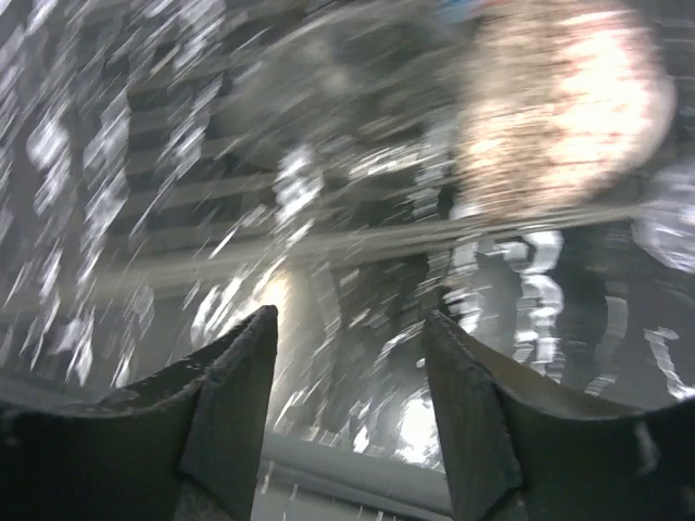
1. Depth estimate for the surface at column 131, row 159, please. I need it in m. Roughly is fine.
0.34 m
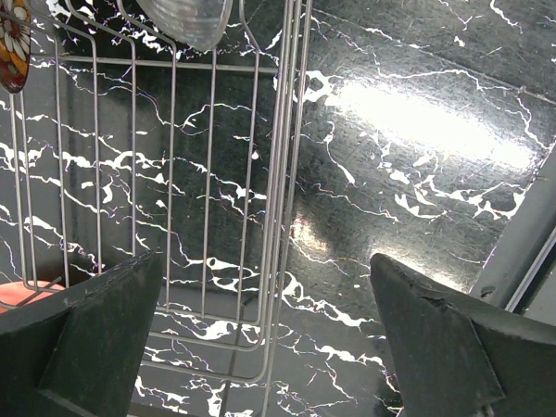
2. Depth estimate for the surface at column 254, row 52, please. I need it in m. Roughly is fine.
0.27 m
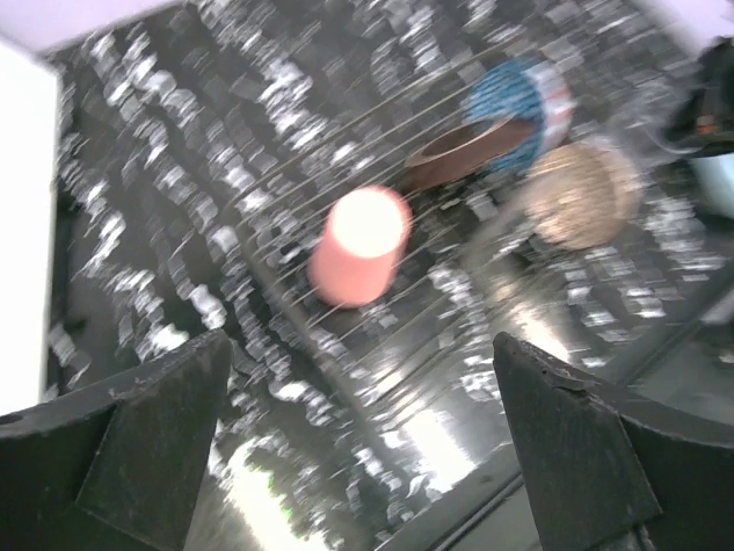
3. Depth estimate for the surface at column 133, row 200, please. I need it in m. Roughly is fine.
0.52 m
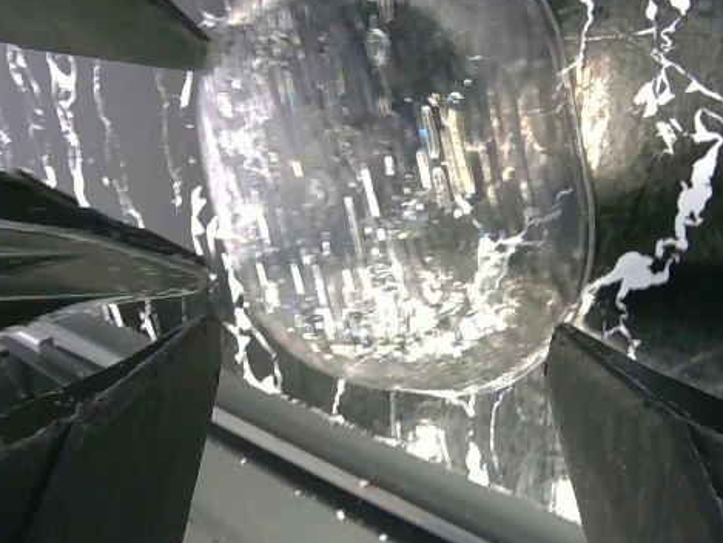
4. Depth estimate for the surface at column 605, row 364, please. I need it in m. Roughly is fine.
0.11 m
